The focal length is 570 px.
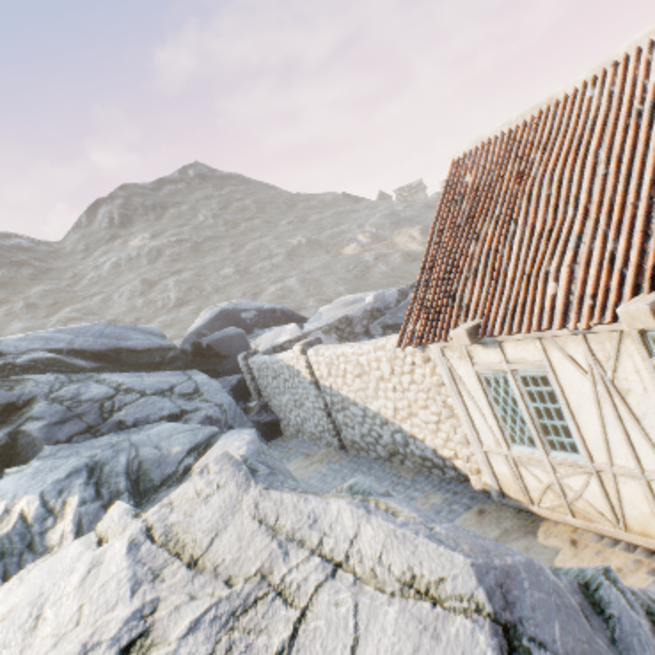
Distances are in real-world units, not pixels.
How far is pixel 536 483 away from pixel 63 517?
7.96 meters

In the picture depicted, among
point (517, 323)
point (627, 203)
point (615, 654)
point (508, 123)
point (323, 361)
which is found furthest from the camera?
point (323, 361)

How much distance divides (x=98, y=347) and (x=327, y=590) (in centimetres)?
1943

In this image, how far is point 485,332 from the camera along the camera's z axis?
852 cm

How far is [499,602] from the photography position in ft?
9.69

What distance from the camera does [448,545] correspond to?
338 cm

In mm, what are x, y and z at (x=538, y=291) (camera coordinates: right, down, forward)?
(2805, -509, 7735)

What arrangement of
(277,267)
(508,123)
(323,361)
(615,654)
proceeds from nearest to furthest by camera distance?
(615,654) < (508,123) < (323,361) < (277,267)

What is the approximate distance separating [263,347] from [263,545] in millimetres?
23052

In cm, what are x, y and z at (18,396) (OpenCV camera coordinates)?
(-911, 198, 1658)

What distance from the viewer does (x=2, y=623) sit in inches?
171

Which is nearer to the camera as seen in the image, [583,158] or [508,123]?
[583,158]

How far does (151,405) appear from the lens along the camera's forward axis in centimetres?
1691

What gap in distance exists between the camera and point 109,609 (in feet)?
12.7

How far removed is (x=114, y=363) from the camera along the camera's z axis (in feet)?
68.7

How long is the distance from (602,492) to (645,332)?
8.53 ft

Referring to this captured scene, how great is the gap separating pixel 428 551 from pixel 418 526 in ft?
1.12

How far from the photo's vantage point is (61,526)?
9985mm

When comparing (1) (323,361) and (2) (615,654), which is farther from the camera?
(1) (323,361)

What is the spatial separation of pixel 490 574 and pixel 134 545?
2740 mm

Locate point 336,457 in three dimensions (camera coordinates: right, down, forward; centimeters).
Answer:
(20, 349, 1618)

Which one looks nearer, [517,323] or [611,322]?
[611,322]

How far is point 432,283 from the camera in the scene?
10.5 m
